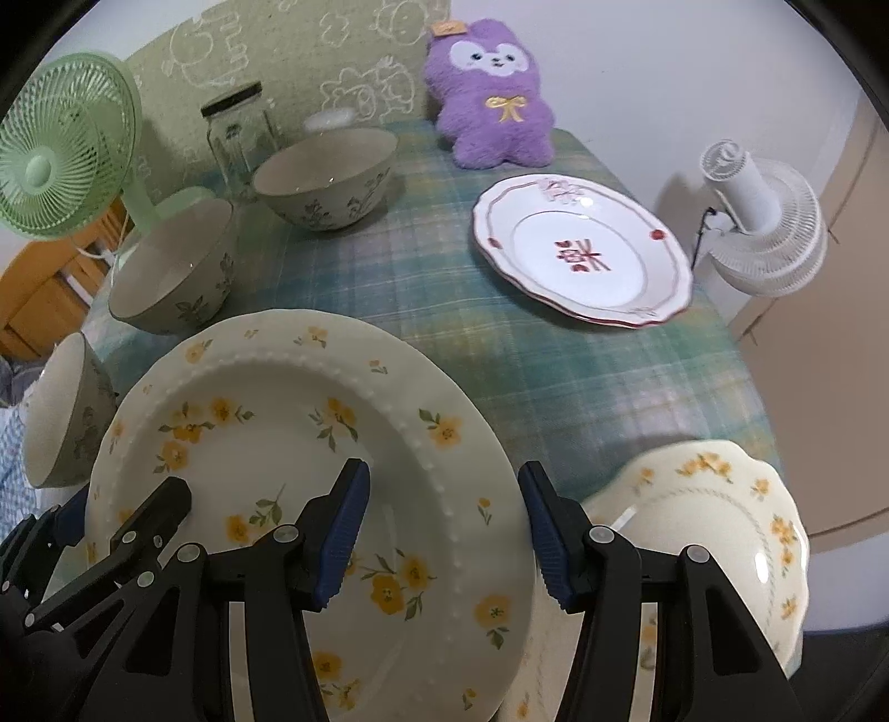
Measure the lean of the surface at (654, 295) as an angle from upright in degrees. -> 44
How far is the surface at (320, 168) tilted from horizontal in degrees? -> 52
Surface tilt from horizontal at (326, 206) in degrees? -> 73
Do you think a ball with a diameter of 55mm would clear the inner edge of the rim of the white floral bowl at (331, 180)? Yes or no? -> Yes.
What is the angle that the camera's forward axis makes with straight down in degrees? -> 31
